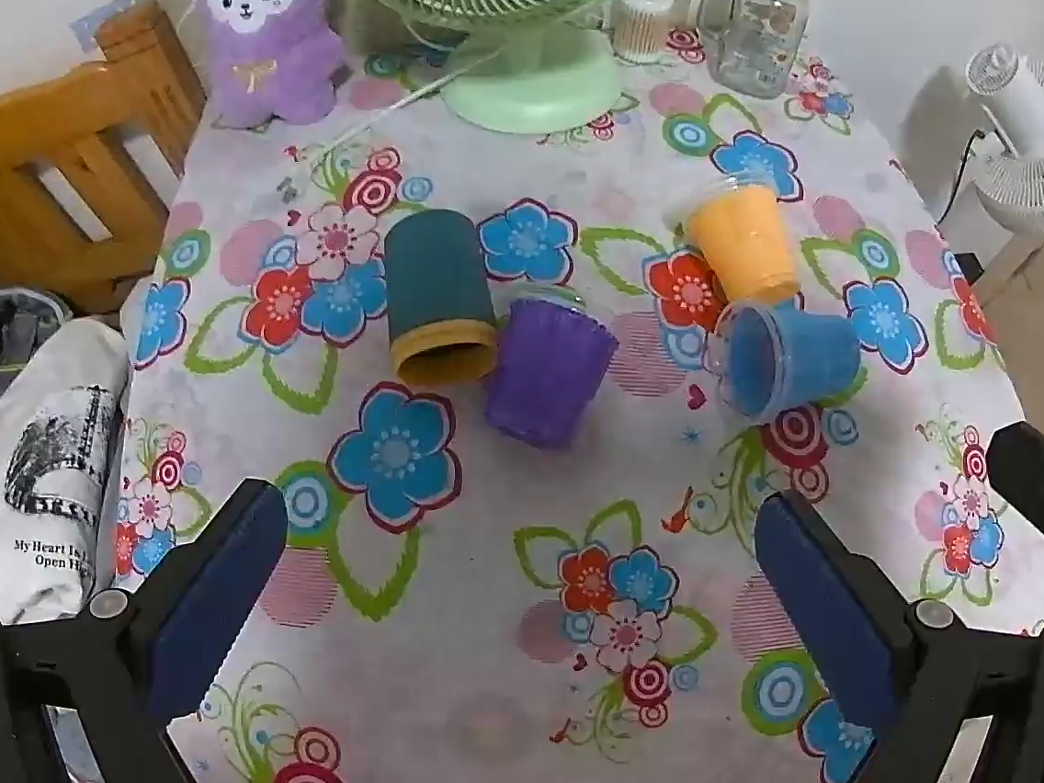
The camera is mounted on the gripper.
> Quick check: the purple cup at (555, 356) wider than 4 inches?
No.
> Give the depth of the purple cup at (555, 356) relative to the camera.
12.3 inches.
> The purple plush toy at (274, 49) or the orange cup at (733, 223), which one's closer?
The orange cup.
